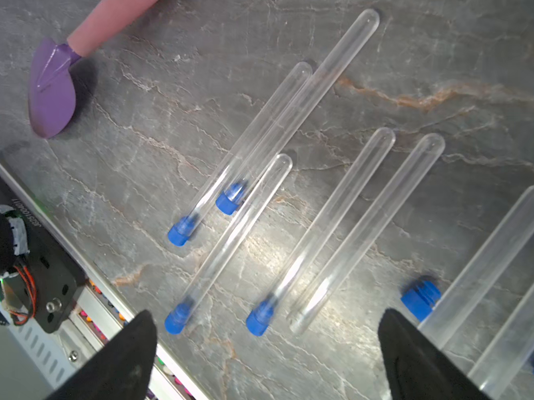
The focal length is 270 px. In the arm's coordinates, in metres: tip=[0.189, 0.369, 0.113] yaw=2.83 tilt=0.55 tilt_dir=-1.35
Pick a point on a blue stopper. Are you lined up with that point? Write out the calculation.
Blue stopper: pixel (257, 321)
Where the gripper would land: (309, 253)
Gap right in the image ~ -0.035 m
Gap up in the image ~ -0.045 m
Image right, in the arm's axes = (cos(yaw), sin(yaw)) = (cos(2.83), sin(2.83)) = (-0.952, 0.307)
Image up, in the arm's axes = (-sin(yaw), cos(yaw)) = (-0.307, -0.952)
Move = gap right * image right + gap up * image up = -0.035 * (-0.952, 0.307) + (-0.045) * (-0.307, -0.952) = (0.047, 0.032) m
Goal = tip + move = (0.189, 0.369) + (0.047, 0.032) = (0.236, 0.401) m
Length of the move = sqrt(0.047**2 + 0.032**2) = 0.057 m
Lined up (within 0.02 m)? 0.057 >= 0.02, so no
